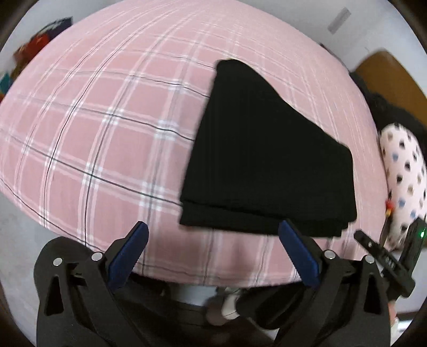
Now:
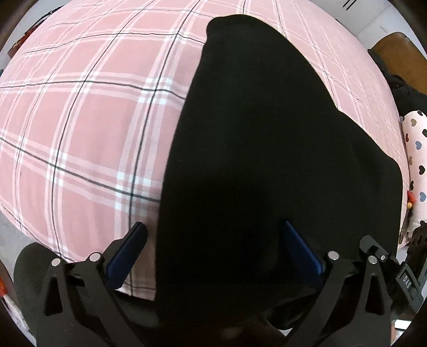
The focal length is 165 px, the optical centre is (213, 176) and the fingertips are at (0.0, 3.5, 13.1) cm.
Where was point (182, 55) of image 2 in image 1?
[184, 104]
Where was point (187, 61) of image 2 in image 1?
[188, 109]
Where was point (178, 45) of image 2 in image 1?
[180, 94]
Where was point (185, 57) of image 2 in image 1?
[186, 106]
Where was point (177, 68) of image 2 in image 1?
[180, 114]
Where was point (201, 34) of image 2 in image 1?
[198, 85]
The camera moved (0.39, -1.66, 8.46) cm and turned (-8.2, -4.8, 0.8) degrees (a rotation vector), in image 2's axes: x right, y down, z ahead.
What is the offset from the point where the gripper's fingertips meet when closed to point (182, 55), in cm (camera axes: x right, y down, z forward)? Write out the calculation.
Match in image 1: (184, 104)
Lens distortion: too large to triangulate
Depth by eye ≈ 14.7 cm
Right of the camera ≈ -3.4 cm
Down from the camera ≈ -13.5 cm
From the fingertips = (right, down, depth) − fingertips = (-3.4, -13.5, 14.7) − (0.0, 3.5, 13.1) = (-3.4, -17.0, 1.6) cm
If I closed now, would that point be between the fingertips? no
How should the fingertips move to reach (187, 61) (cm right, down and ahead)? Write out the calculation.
Match in image 1: (188, 109)
Lens distortion: too large to triangulate
Depth by eye ≈ 14.7 cm
Right of the camera ≈ -2.8 cm
Down from the camera ≈ -12.6 cm
From the fingertips = (right, down, depth) − fingertips = (-2.8, -12.6, 14.7) − (0.0, 3.5, 13.1) = (-2.8, -16.1, 1.6) cm
If I closed now, would that point be between the fingertips? no
